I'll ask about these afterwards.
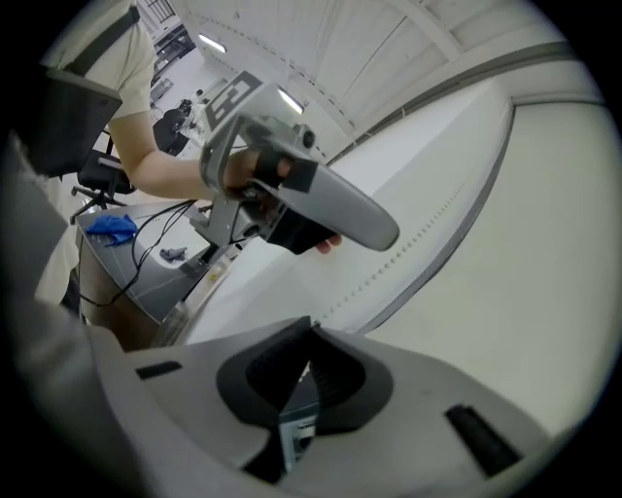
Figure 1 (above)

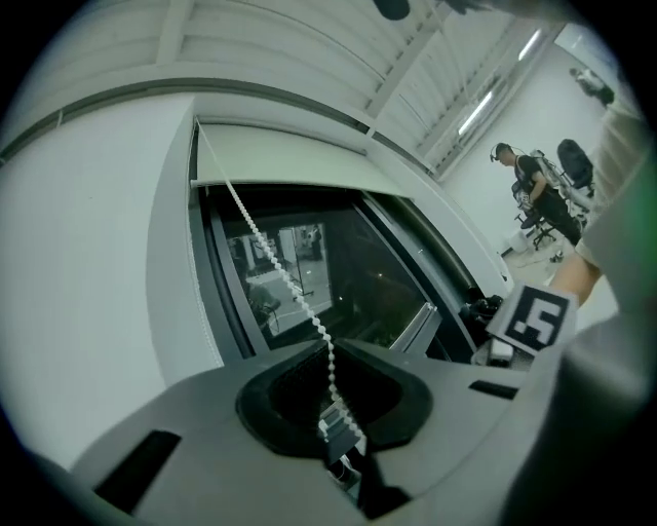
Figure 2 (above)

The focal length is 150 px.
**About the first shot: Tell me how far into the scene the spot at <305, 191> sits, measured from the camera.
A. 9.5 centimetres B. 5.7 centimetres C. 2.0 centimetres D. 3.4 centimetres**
A

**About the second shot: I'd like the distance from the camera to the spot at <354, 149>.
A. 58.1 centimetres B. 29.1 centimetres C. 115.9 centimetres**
C

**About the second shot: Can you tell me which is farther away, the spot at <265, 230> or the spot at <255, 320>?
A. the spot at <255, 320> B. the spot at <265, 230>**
B

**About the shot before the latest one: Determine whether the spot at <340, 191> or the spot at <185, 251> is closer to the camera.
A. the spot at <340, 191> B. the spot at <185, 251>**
A

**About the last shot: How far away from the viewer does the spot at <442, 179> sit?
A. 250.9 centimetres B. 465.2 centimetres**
A

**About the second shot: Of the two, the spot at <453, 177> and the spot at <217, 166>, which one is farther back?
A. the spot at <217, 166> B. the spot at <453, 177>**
B

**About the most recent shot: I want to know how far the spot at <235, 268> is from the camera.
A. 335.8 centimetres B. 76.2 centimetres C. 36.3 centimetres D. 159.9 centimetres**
C

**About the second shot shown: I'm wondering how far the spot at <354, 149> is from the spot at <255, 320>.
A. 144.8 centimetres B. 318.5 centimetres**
A

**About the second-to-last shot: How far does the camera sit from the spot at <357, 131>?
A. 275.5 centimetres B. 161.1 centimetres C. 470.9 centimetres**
B

